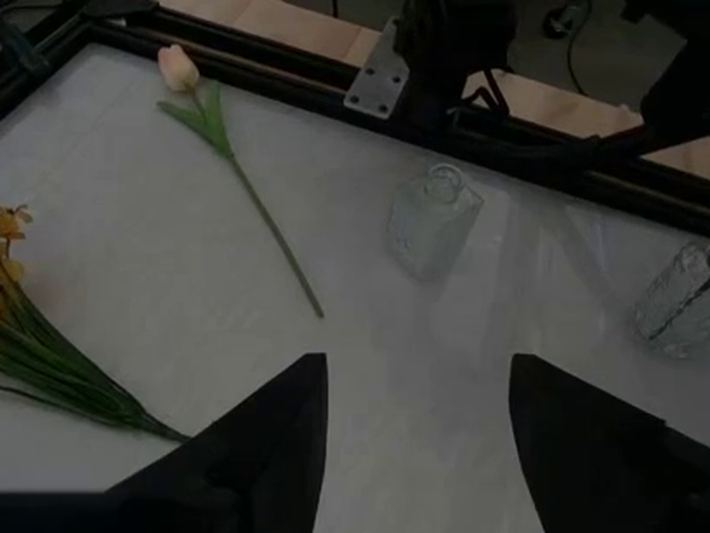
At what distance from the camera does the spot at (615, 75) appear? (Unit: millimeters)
It's roughly 2421 millimeters from the lens.
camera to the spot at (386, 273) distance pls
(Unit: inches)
Around 18.9 inches.
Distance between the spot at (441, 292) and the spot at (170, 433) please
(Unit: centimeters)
About 23.8 centimeters.
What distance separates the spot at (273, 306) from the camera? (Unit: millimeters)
The camera is 444 millimeters from the spot at (273, 306).
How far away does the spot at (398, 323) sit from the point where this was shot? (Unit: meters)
0.450 meters or so.
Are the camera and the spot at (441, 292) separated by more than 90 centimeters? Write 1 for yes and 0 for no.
0
